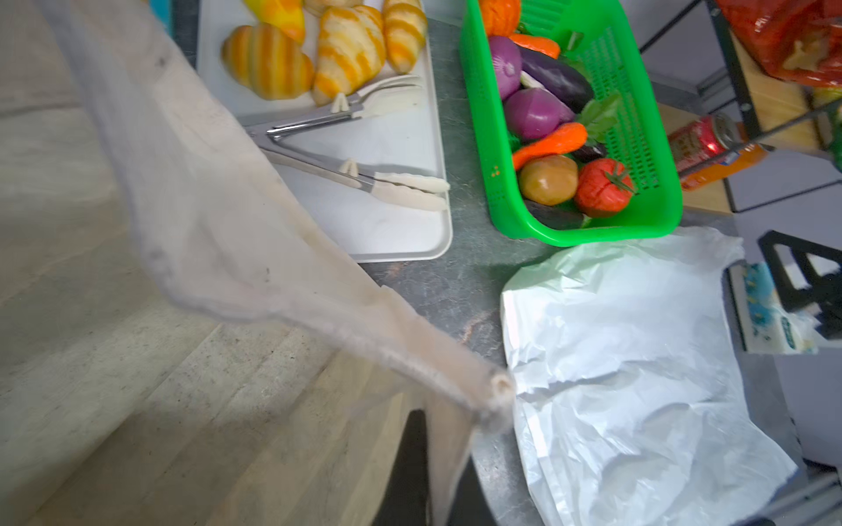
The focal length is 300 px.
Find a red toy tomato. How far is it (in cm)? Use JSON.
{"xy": [606, 187], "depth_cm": 39.1}
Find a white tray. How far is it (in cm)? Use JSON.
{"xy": [378, 231], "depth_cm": 34.4}
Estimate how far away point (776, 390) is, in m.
0.510
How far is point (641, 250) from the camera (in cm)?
38.2
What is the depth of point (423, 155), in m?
0.383
